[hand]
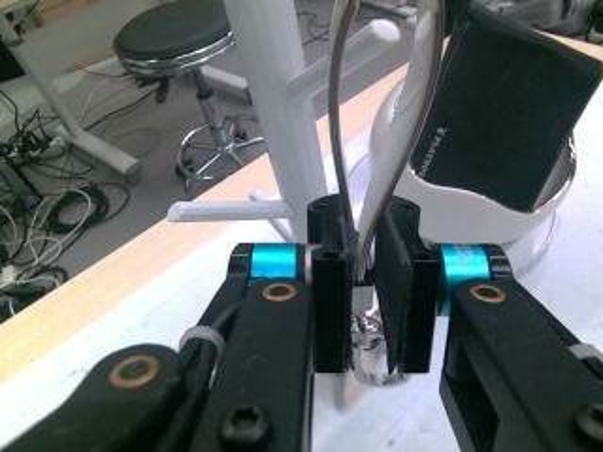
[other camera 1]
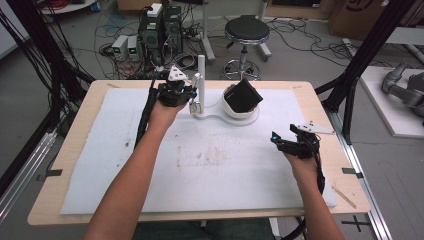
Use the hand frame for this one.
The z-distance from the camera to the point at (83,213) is 1392 mm.
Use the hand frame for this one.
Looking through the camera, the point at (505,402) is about 54 mm away.
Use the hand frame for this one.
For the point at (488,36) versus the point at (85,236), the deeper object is the point at (85,236).
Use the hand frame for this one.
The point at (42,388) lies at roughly 287 mm from the camera.
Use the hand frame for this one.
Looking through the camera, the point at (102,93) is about 1970 mm away.
